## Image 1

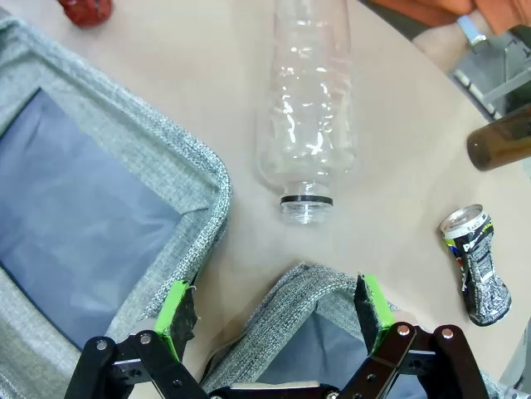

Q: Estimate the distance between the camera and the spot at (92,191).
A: 23.7 cm
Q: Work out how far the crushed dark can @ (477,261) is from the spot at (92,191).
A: 37.6 cm
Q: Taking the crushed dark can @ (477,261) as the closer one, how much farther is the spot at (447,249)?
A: 4.0 cm
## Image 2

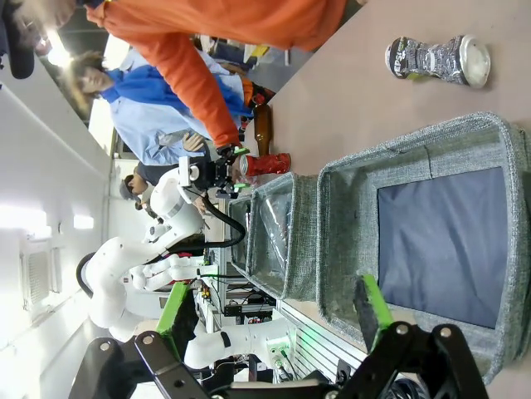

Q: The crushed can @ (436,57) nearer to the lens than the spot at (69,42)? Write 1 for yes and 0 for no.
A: 1
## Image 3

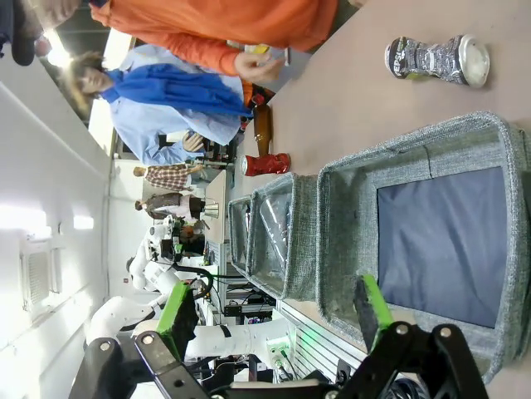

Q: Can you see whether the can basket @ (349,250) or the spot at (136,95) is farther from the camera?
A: the spot at (136,95)
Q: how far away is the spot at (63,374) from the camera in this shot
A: 238.2 cm
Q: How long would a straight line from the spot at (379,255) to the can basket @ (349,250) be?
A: 5.0 cm
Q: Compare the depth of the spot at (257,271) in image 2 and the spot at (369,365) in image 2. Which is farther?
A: the spot at (257,271) in image 2
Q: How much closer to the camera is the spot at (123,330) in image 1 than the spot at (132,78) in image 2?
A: 92.3 cm
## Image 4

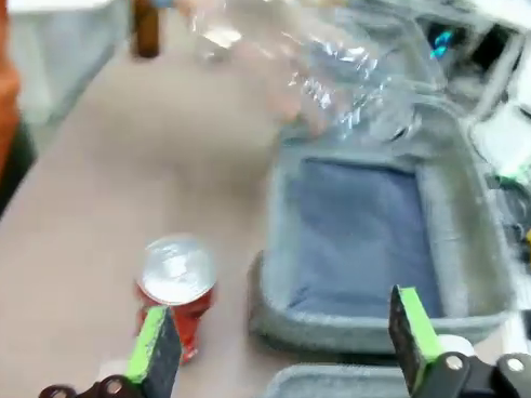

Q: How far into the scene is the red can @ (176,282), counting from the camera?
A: 24.5 cm
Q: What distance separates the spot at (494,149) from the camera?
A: 72.1 cm
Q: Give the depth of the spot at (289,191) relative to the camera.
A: 44.9 cm
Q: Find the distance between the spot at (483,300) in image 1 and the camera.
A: 24.6 cm
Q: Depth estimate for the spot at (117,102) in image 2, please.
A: 119.6 cm
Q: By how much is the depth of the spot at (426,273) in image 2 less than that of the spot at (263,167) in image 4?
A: 17.7 cm
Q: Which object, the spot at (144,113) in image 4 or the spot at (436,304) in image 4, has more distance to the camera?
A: the spot at (144,113) in image 4
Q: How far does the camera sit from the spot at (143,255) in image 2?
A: 79.5 cm
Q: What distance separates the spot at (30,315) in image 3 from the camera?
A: 198.9 cm
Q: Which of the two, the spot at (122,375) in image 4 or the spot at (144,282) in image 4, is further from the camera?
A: the spot at (144,282) in image 4
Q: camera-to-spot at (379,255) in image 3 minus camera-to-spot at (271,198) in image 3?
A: -33.9 cm
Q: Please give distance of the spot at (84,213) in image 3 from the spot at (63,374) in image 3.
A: 235.1 cm
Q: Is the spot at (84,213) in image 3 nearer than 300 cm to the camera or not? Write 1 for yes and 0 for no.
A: 0
